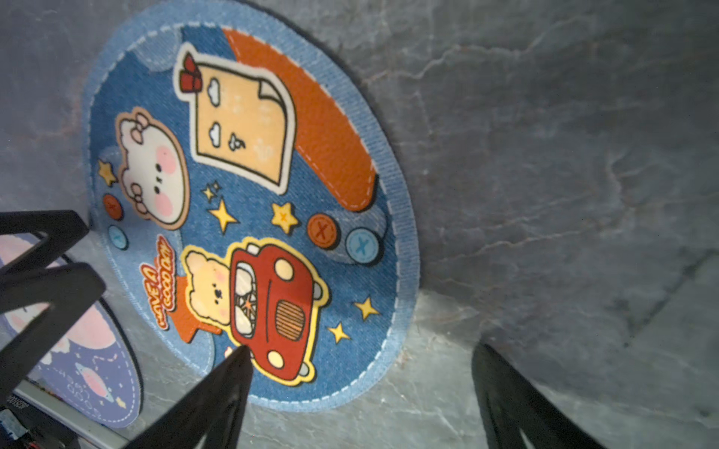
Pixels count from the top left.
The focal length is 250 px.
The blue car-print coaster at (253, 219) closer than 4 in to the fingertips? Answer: Yes
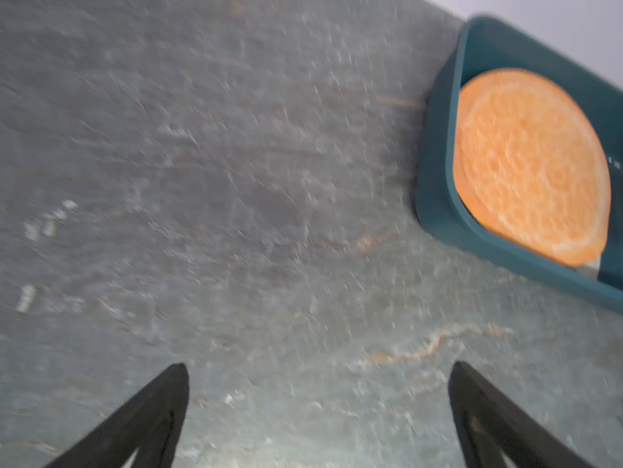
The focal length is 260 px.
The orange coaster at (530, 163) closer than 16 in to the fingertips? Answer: Yes
